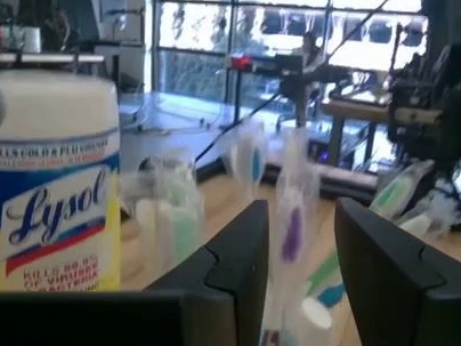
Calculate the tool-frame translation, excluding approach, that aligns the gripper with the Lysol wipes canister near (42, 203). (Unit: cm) left 16.0cm / down 6.3cm
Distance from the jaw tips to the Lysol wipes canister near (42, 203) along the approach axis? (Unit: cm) 11.5cm
